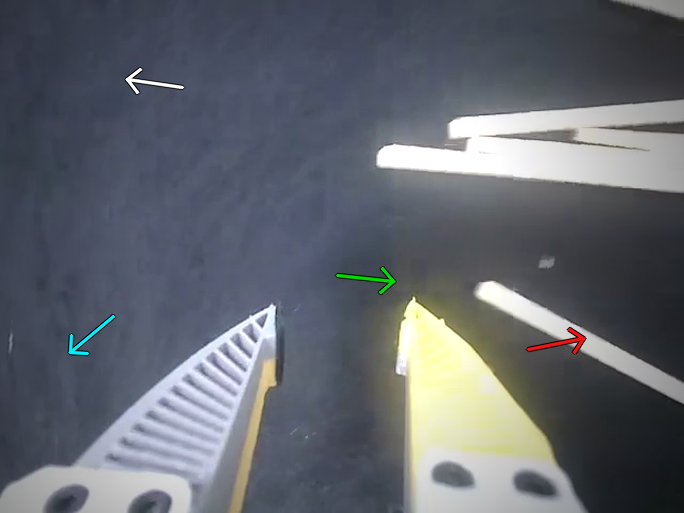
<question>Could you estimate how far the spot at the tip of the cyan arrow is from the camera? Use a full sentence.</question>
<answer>The spot at the tip of the cyan arrow has a depth from the camera of 165 millimetres.</answer>
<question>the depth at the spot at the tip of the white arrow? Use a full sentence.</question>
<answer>From where the picture was taken, the spot at the tip of the white arrow is about 160 millimetres away.</answer>
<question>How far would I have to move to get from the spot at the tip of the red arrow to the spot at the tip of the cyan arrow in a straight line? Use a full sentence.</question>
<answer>As the crow flies, the spot at the tip of the red arrow to the spot at the tip of the cyan arrow is 166 millimetres.</answer>
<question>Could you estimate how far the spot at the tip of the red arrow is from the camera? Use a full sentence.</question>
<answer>The camera is separated from the spot at the tip of the red arrow by 151 millimetres.</answer>
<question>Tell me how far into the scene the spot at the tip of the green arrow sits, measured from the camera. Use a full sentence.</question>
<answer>The spot at the tip of the green arrow lies at roughly 155 millimetres from the camera.</answer>
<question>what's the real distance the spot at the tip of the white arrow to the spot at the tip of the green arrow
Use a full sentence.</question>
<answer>Between the spot at the tip of the white arrow and the spot at the tip of the green arrow, the distance is 109 millimetres.</answer>
